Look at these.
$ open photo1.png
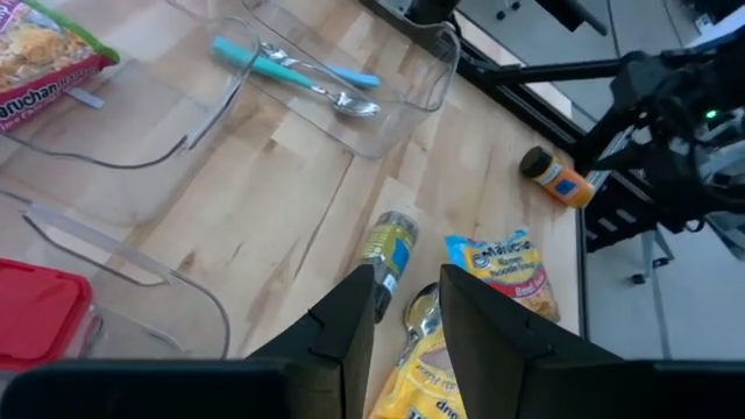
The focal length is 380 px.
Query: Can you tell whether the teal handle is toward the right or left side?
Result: left
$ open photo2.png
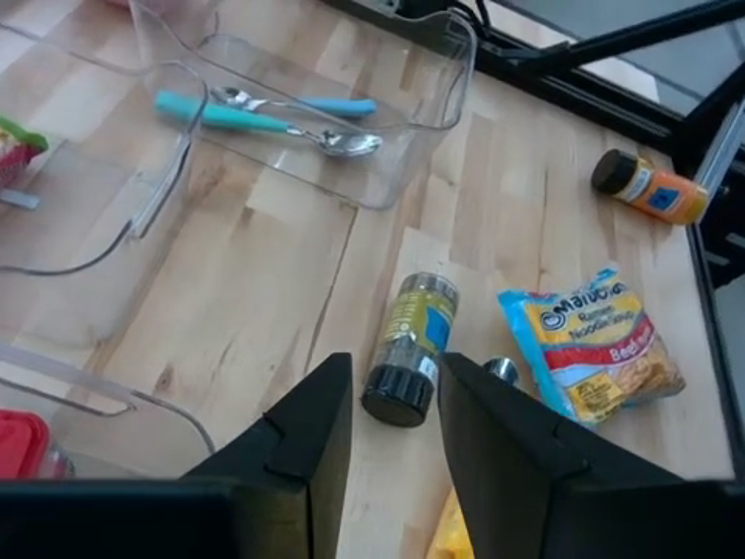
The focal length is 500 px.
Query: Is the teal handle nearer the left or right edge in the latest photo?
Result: left
